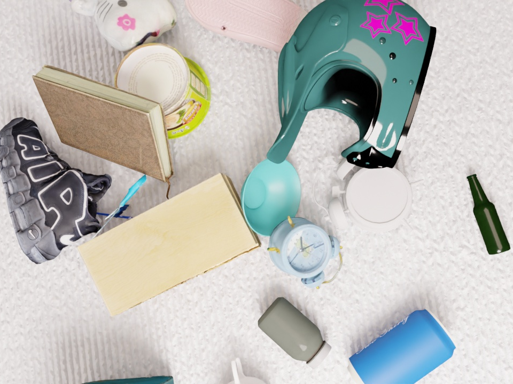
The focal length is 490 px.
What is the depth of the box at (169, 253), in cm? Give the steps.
Edges: (93, 281), (241, 208)
Real size: about 25.6 cm
Size in pixels = sqrt((241 - 93)^2 + (281 - 208)^2) = 165 px
Distance from the camera = focal length * real size / size in pixels = 490 * 25.6 / 165 = 76.0 cm
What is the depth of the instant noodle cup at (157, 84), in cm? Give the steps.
Edges: (129, 51), (202, 121)
Real size: about 16.1 cm
Size in pixels = sqrt((202 - 129)^2 + (121 - 51)^2) = 101 px
Distance from the camera = focal length * real size / size in pixels = 490 * 16.1 / 101 = 78.1 cm
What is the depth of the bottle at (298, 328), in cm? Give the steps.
Edges: (267, 309), (324, 359)
Real size: about 11.5 cm
Size in pixels = sqrt((324 - 267)^2 + (359 - 309)^2) = 76 px
Distance from the camera = focal length * real size / size in pixels = 490 * 11.5 / 76 = 74.1 cm
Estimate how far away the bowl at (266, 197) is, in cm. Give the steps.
Edges: (267, 159), (267, 236)
Real size: about 12.0 cm
Size in pixels = 236 - 159 = 77 px
Distance from the camera = focal length * real size / size in pixels = 490 * 12.0 / 77 = 76.4 cm
